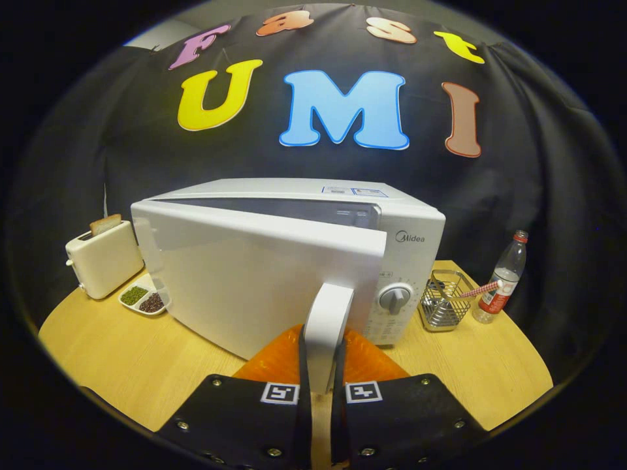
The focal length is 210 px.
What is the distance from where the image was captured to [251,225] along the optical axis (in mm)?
131

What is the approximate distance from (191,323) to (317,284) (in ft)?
0.83

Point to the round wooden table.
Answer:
[113, 352]

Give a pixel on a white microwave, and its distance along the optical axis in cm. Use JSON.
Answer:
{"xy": [415, 242], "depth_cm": 19.4}

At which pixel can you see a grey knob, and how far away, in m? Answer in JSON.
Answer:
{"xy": [395, 297], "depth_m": 0.217}

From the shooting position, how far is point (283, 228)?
0.410 ft

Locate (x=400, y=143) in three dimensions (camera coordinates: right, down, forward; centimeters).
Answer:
(23.3, -28.9, 49.8)

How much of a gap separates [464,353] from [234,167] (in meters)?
0.75

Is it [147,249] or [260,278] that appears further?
[147,249]

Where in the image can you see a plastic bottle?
(503,277)

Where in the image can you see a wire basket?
[443,299]

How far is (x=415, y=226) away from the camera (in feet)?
0.61

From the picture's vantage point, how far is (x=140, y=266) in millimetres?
464

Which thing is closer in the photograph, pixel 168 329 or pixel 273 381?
pixel 273 381

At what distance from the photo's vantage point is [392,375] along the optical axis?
7.2cm

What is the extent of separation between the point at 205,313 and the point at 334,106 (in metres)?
0.60

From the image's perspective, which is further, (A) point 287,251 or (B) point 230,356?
(B) point 230,356

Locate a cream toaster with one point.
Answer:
[104,260]

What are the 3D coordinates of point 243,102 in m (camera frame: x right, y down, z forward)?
(-0.216, -0.462, 0.500)

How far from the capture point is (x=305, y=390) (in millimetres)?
65

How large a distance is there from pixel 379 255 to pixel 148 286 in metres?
0.53

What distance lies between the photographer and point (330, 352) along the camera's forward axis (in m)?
0.10

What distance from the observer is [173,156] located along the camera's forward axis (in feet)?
1.83
